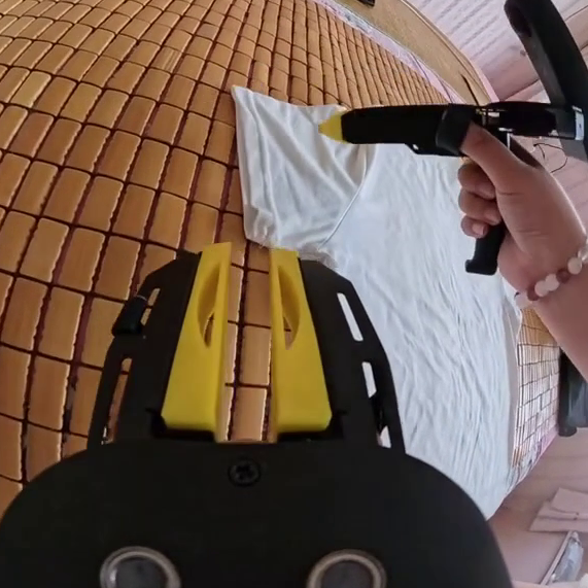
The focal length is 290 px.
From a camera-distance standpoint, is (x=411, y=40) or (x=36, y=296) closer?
(x=36, y=296)

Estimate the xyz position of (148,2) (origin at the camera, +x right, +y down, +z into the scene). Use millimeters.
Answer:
(-171, -357, 208)

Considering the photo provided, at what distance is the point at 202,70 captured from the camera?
0.762ft

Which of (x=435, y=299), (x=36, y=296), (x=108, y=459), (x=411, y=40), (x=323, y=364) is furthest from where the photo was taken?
(x=411, y=40)

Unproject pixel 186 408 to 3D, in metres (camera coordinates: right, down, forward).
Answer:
(-0.025, 0.028, 0.065)

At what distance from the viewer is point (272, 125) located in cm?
25.8

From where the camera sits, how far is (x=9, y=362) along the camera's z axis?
4.71 inches

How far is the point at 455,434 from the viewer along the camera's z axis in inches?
13.56

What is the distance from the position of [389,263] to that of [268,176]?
16.7 centimetres

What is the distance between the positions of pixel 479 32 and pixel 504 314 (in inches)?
75.37

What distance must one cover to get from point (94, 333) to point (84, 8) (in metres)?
0.356

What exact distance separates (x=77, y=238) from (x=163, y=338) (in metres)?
0.138

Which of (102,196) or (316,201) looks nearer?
(102,196)

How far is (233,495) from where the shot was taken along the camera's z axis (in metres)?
0.048

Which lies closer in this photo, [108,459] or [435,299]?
[108,459]

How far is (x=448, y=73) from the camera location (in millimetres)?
797

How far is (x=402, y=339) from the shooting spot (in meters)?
0.307

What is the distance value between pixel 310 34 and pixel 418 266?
0.404m

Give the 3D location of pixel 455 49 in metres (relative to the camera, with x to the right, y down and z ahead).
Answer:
(0.983, -1.299, 1.130)

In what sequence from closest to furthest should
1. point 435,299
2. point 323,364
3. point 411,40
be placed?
1. point 323,364
2. point 435,299
3. point 411,40

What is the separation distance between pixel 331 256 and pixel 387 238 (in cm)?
10.0

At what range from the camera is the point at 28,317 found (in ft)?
0.429

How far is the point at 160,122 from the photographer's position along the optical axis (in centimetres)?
19.8
